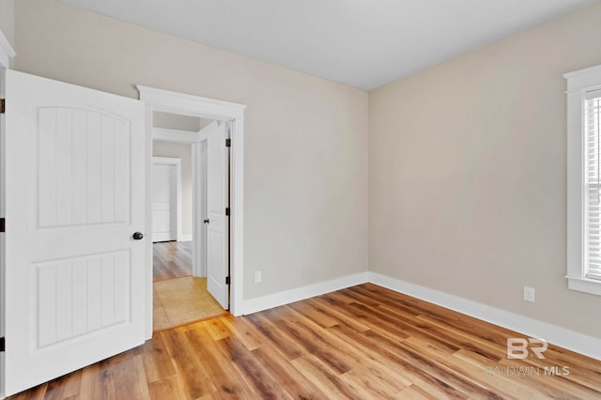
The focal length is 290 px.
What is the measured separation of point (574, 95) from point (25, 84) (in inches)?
159

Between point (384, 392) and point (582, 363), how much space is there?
63.4 inches

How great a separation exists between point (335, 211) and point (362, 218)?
522 mm

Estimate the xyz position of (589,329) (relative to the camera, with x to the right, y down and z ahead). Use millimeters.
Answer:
(2303, 1030, 2334)

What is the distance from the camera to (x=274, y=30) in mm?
2678

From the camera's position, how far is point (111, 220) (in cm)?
230

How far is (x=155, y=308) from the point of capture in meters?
3.33

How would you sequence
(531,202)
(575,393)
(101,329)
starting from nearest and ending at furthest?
(575,393)
(101,329)
(531,202)

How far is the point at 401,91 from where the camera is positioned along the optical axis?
12.5ft

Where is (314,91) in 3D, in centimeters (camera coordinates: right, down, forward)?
(17, -138, 373)

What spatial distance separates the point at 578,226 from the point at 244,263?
119 inches

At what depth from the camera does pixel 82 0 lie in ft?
7.35

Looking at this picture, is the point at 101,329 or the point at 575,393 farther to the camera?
the point at 101,329

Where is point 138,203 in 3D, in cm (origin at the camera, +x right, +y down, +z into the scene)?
(-135, 3, 245)

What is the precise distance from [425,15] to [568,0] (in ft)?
3.36

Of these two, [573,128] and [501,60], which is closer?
[573,128]

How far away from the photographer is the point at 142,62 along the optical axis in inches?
102

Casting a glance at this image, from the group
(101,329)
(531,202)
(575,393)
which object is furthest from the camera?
(531,202)

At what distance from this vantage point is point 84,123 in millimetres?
2154

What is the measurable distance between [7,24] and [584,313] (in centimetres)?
481

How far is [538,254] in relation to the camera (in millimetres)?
2619

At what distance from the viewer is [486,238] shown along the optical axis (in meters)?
2.98
